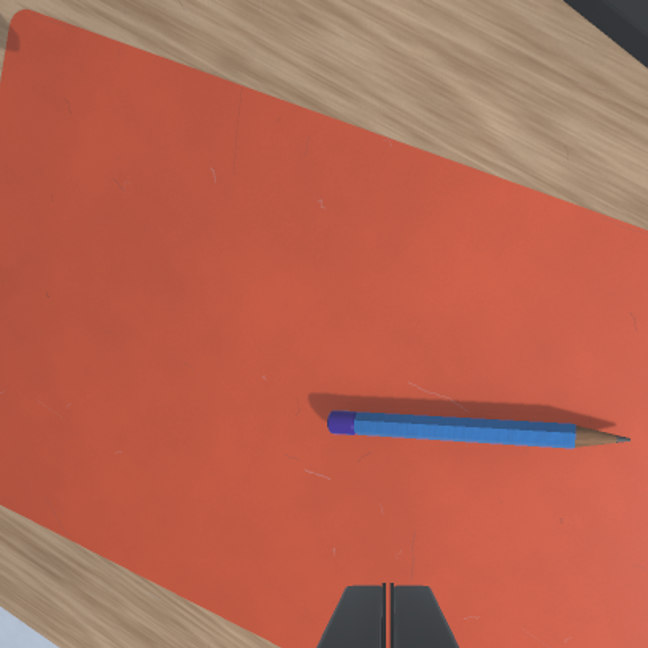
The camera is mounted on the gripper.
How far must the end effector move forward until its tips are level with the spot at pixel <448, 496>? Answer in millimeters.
127 millimeters
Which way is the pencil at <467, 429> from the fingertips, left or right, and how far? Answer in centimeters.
right 3 centimeters
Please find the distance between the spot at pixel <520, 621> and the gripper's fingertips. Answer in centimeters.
15 centimeters
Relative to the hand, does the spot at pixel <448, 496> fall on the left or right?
right
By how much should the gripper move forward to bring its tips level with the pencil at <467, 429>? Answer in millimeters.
116 millimeters
